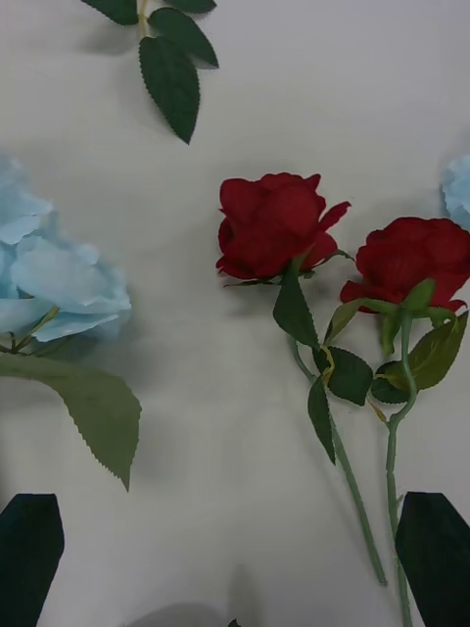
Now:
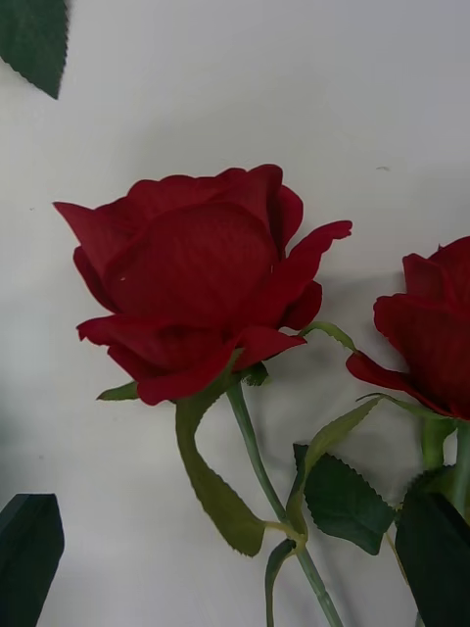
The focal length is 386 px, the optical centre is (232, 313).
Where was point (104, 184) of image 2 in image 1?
[210, 189]
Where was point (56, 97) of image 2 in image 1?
[188, 143]
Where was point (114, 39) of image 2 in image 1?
[219, 119]
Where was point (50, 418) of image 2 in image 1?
[168, 322]
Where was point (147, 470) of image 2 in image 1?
[226, 358]
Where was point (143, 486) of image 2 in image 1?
[223, 369]
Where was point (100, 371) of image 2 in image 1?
[201, 294]
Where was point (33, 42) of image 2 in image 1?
[181, 116]
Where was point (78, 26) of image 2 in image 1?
[201, 111]
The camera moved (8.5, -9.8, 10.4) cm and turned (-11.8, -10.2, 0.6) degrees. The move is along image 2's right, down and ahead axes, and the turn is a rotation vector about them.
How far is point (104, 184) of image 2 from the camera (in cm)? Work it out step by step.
In image 1: (210, 189)
Lens distortion: small
Corrected for the turn = (210, 189) rotated by (11.8, 10.2, -0.6) degrees = (279, 92)
Parallax in x = 279 - 104 = 175 px
Pixels from centre = 279 - 232 = 47 px
Depth = (focal length * move right - pixels from centre * move ahead) / parallax = (386 * 8.5 - 47 * 10.4) / 175 = (3281 - 488.8) / 175 = 2792.2 / 175 = 16.0 cm
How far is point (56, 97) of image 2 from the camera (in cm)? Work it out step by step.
In image 1: (188, 143)
Lens distortion: small
Corrected for the turn = (188, 143) rotated by (11.8, 10.2, -0.6) degrees = (254, 38)
Parallax in x = 254 - 56 = 198 px
Pixels from centre = 254 - 232 = 22 px
Depth = (focal length * move right - pixels from centre * move ahead) / parallax = (386 * 8.5 - 22 * 10.4) / 198 = (3281 - 228.8) / 198 = 3052.2 / 198 = 15.4 cm
